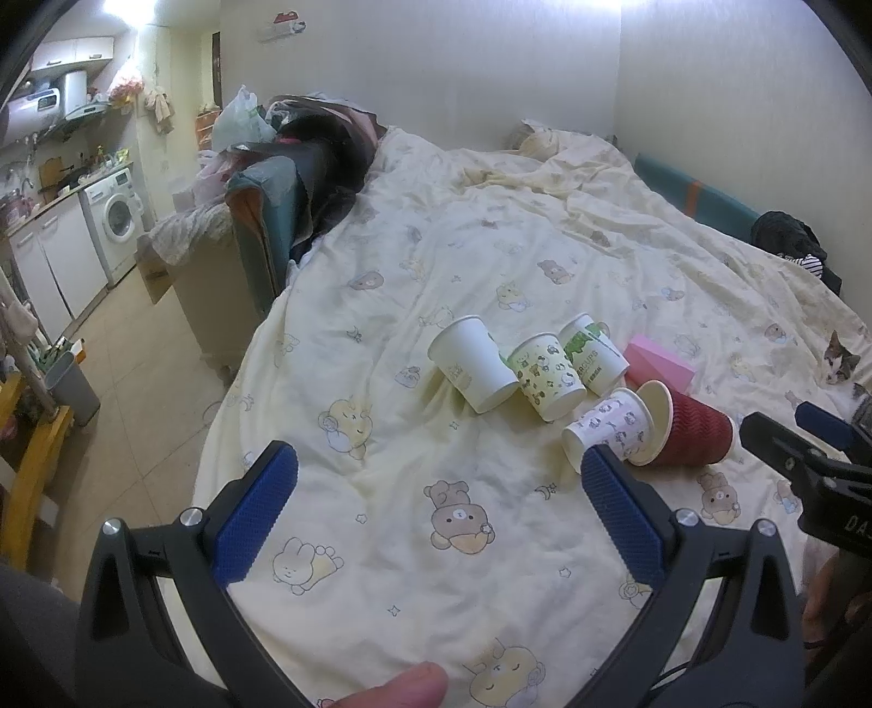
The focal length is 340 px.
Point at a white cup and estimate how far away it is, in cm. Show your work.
Position in the image: (473, 364)
Endpoints: (452, 384), (496, 345)
Apparent size = sqrt((496 - 452)^2 + (384 - 345)^2) = 59 px
Real size ≈ 5.9 cm
Distance = focal length * real size / apparent size = 340 * 5.9 / 59 = 34.0 cm
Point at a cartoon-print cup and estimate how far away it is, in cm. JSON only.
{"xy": [546, 377], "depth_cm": 31.4}
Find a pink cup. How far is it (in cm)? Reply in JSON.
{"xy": [660, 366], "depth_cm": 34.3}
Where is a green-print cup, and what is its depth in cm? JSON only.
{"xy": [592, 355], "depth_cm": 34.5}
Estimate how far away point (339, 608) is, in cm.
17.4
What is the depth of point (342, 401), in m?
0.324
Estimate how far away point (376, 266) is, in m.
0.483
